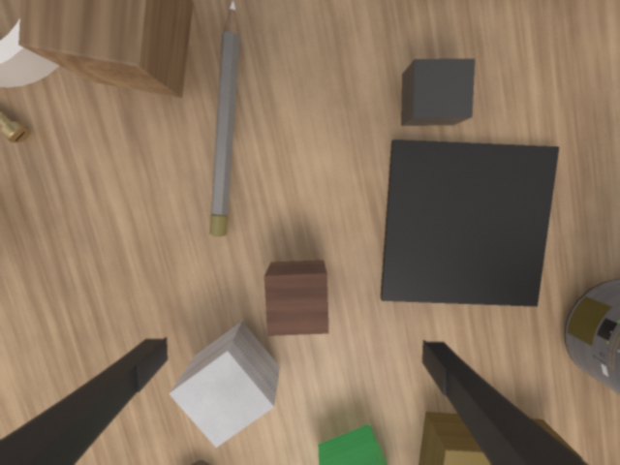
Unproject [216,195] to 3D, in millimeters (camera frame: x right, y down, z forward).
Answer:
(-53, -21, 187)

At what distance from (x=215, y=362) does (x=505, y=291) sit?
0.173 meters

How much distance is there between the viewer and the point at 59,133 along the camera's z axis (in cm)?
19.1

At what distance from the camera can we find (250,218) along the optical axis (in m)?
0.199

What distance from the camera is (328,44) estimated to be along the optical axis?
0.186 metres

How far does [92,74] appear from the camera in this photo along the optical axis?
0.549 ft

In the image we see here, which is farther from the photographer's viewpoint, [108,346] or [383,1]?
[108,346]

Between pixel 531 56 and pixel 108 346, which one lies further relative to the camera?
pixel 108 346

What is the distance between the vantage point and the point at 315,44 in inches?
7.33

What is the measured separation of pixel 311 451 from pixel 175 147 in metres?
0.213

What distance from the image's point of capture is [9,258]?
0.658 feet

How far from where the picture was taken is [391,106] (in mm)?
191

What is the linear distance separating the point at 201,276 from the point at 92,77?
0.123m

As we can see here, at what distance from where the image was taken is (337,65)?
188mm

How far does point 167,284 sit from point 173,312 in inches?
0.72

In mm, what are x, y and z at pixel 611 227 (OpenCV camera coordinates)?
(184, -3, 201)
